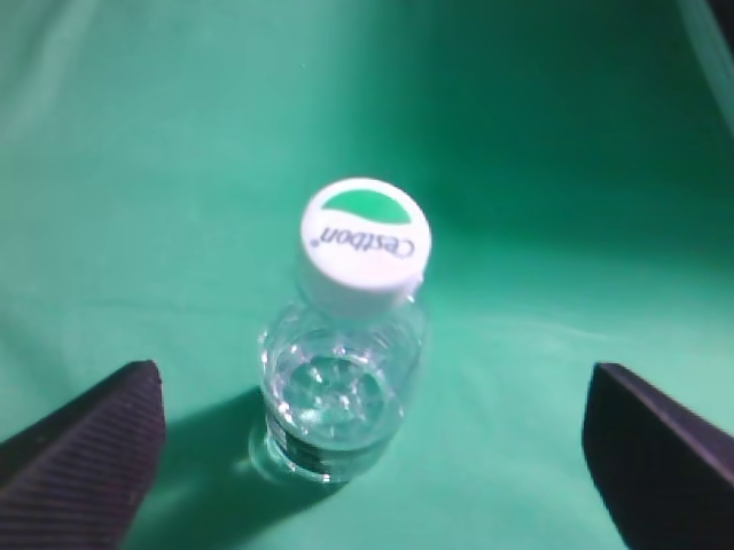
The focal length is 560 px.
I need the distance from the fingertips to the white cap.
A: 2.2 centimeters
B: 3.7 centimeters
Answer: B: 3.7 centimeters
